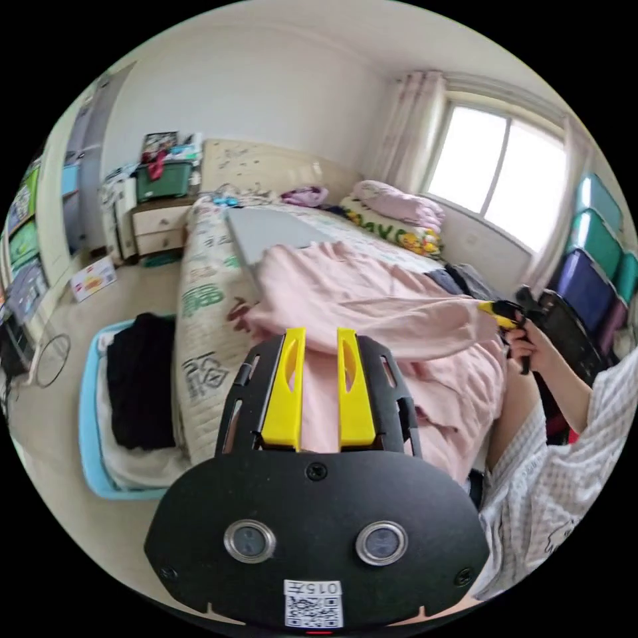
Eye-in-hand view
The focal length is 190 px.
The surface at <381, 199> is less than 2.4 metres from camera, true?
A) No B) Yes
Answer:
B
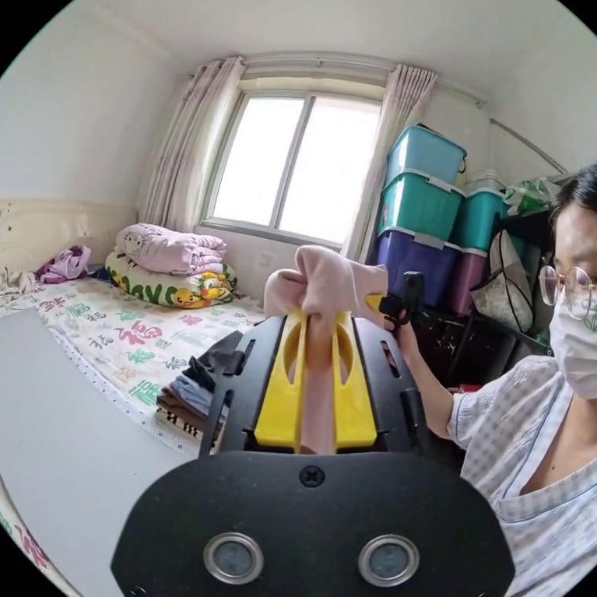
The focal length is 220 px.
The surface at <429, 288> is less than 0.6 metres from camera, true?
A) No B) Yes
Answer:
A
